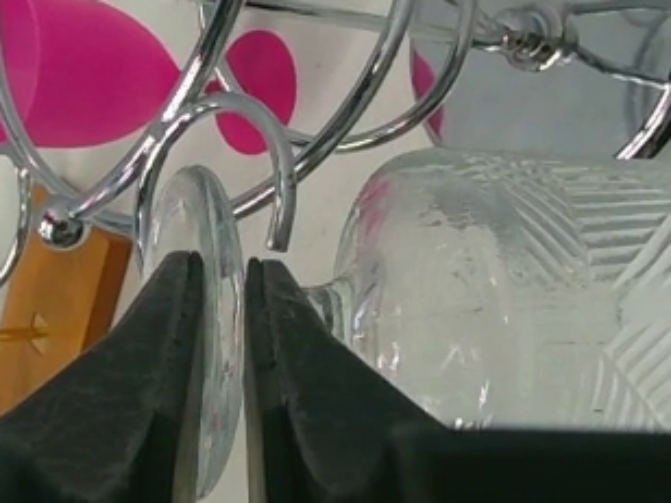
Between the surface at column 325, row 423 and the surface at column 92, row 258, the one closer to the camera is the surface at column 325, row 423.
Checking the surface at column 401, row 88 against the surface at column 639, row 51, the one with less depth is the surface at column 639, row 51.
The z-distance from the camera to the surface at column 576, row 66 is 39.1cm.
The actual distance between the surface at column 401, row 88 and the surface at column 639, row 51 is close to 13.7cm.
The z-distance from the camera to the surface at column 469, row 81 is 43.0cm.
The distance from the camera to the surface at column 469, row 131 is 43.2cm.
